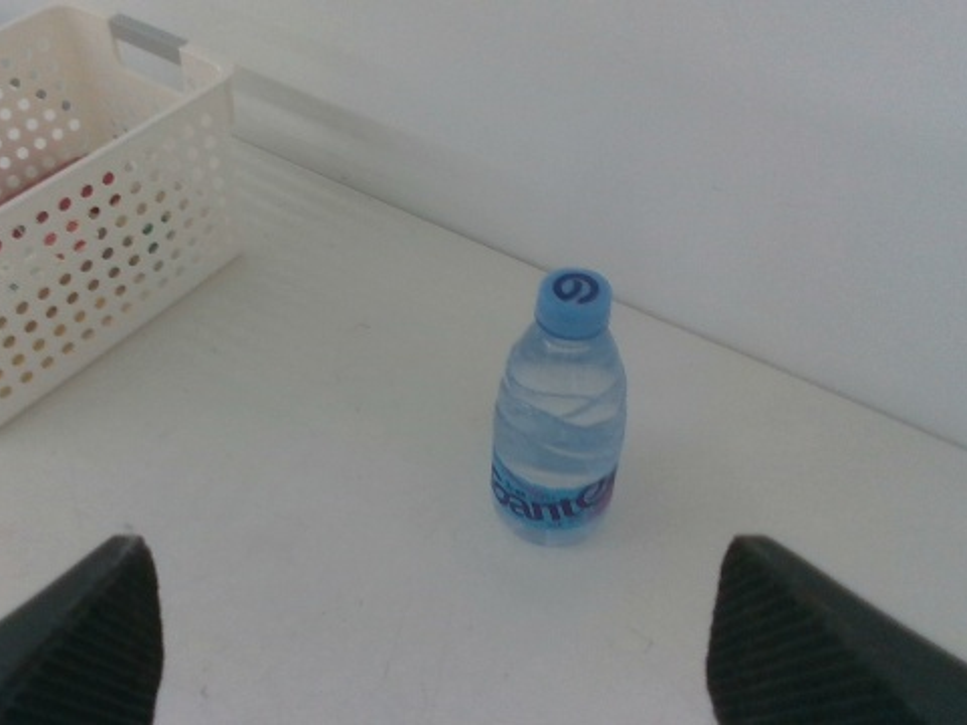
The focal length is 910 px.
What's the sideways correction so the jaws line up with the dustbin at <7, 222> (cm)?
20.7 centimeters left to line up with the dustbin at <7, 222>.

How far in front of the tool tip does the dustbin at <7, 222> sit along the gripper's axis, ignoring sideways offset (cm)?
Roughly 37.4 centimeters.

